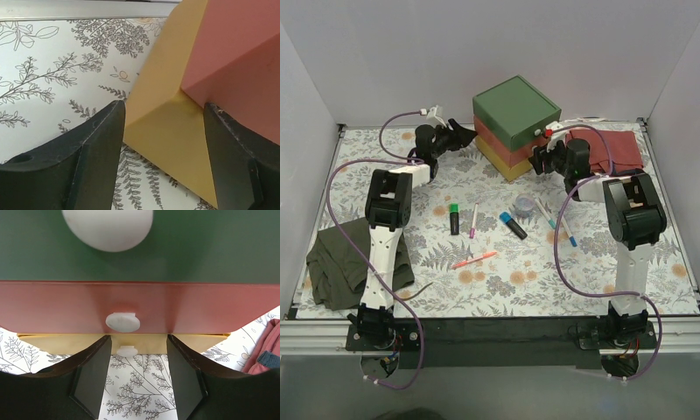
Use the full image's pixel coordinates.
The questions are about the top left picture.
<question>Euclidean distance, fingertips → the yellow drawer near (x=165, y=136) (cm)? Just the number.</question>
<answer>3.5</answer>
